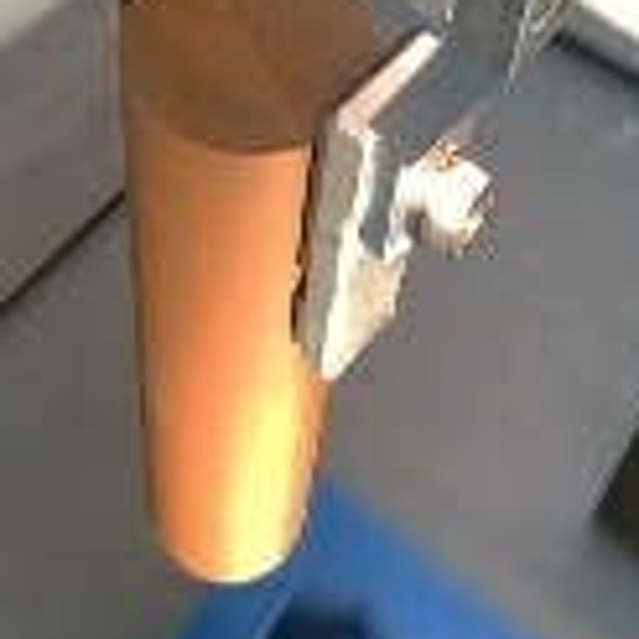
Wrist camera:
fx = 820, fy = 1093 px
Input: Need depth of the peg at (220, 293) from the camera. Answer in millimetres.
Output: 131 mm.
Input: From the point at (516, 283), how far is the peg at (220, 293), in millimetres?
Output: 315 mm.
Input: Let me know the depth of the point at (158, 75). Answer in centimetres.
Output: 12.4 cm.
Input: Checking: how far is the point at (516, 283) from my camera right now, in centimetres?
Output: 42.5 cm.
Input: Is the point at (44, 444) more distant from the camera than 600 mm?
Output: Nope.
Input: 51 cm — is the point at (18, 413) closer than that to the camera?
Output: Yep.
